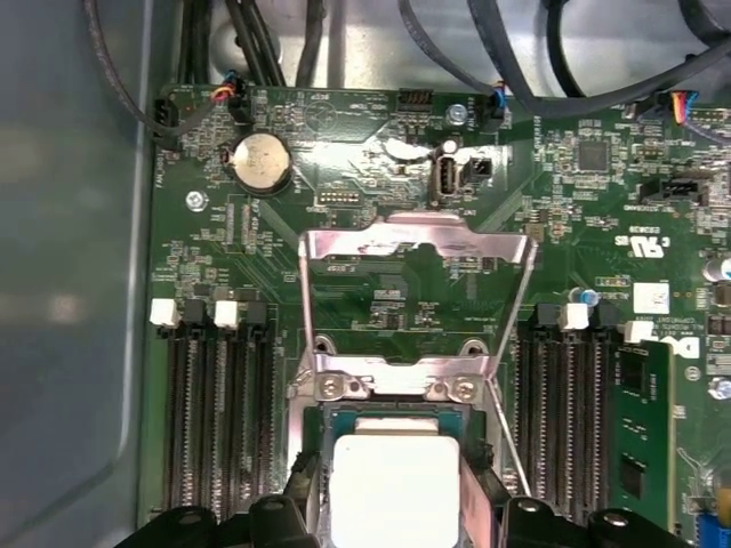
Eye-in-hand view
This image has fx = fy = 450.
Of the cpu at [394, 473] and pixel [595, 90], which one is farther from the camera?
A: the cpu at [394, 473]
B: pixel [595, 90]
B
Taking depth into account, what's the distance between the cpu at [394, 473] and pixel [121, 395]?
A: 9.5 cm
B: 4.4 cm
A
What's the distance from my viewpoint to pixel [616, 324]?
A: 7.4 cm
B: 14.9 cm
B
Find the depth of pixel [611, 162].
A: 32.9 cm
B: 63.9 cm
C: 16.9 cm
D: 8.7 cm
C
Which one is deeper in the image, pixel [643, 451] or pixel [657, 208]?
A: pixel [643, 451]
B: pixel [657, 208]
B
What's the camera depth reading for pixel [121, 395]?
A: 33.1 cm
B: 15.1 cm
B
How far does pixel [329, 177] lie from the point of view of this shot?
A: 30.0 cm
B: 16.6 cm
B
